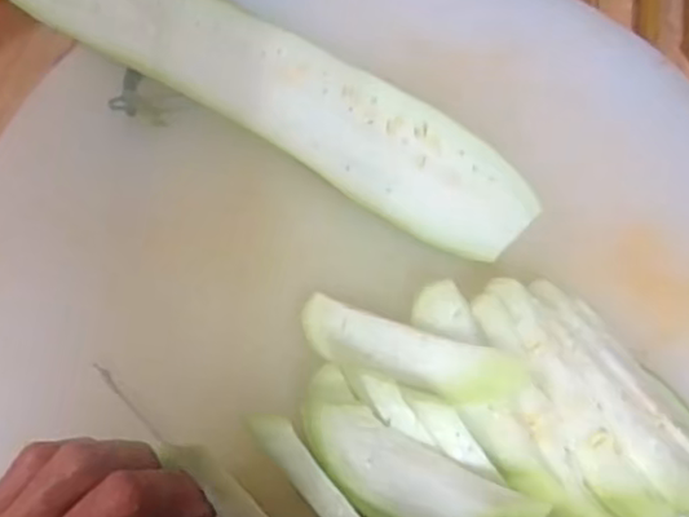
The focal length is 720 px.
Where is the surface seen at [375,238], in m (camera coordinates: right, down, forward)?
(0.014, -0.011, 0.364)

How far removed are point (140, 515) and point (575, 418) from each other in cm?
18.2

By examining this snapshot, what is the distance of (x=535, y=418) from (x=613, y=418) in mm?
30

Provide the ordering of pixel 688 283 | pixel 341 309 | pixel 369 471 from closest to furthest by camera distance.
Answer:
pixel 369 471 < pixel 341 309 < pixel 688 283

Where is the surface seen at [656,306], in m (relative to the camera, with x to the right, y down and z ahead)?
(0.147, 0.021, 0.368)

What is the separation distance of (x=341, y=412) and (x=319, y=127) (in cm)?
13.5

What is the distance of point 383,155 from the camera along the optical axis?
1.150 ft

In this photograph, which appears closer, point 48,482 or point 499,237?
point 48,482

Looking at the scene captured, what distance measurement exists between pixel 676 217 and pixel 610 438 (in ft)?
0.44

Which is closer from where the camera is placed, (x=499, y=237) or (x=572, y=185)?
(x=499, y=237)

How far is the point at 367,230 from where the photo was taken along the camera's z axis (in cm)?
36.6

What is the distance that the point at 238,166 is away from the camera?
0.38 m

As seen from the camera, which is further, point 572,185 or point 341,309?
point 572,185

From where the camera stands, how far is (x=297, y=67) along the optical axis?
0.36m

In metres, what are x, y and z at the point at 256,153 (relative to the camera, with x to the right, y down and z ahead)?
(-0.048, -0.057, 0.378)

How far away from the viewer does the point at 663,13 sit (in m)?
0.48

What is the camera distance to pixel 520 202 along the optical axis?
13.86 inches

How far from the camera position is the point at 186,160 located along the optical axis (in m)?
0.37

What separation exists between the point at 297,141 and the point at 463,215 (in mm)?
86

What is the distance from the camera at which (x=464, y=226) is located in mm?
345

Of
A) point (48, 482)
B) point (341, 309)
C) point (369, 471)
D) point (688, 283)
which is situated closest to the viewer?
point (48, 482)

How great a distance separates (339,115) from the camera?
13.93 inches

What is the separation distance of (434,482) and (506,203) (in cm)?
13.2
